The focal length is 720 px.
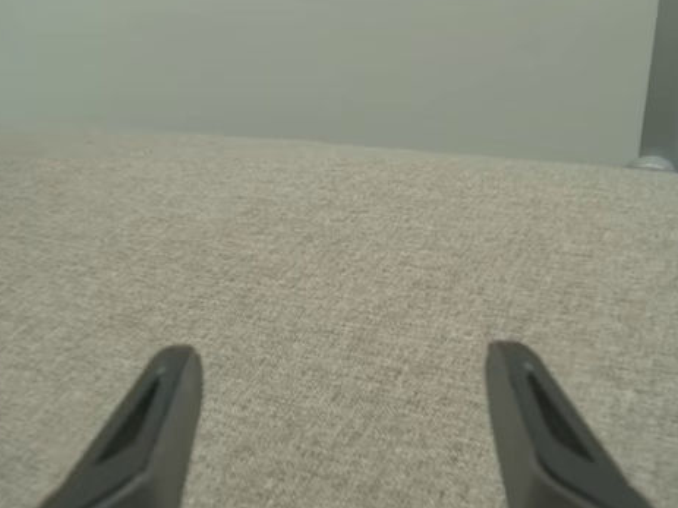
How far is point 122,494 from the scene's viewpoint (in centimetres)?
7.9

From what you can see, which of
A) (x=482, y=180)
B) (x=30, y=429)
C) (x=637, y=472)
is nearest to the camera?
(x=637, y=472)

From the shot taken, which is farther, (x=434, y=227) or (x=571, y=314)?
(x=434, y=227)

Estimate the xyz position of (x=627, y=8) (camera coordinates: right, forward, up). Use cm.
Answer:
(18.4, 47.6, 15.7)

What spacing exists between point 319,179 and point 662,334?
129 millimetres

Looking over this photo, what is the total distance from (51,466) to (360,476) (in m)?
0.062

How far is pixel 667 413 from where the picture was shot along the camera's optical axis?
0.456ft

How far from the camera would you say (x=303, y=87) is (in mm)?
584

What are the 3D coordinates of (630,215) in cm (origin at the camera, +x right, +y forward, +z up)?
(8.4, 21.1, 1.1)

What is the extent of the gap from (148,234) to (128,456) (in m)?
0.147

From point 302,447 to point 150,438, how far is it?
5.7cm

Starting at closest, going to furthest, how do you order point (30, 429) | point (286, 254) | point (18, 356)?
point (30, 429), point (18, 356), point (286, 254)

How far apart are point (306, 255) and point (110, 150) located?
14.2cm

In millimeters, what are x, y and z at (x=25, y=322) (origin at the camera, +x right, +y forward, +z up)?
(-82, 186, -18)

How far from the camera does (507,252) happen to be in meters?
0.196

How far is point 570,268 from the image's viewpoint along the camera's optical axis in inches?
7.35

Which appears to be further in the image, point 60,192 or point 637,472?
point 60,192

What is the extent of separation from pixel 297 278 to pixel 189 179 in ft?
0.298

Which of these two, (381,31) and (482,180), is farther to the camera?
(381,31)

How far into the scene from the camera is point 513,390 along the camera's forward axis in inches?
3.73

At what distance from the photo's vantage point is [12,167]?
291mm

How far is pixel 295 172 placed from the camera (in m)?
0.261

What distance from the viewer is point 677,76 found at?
485 mm
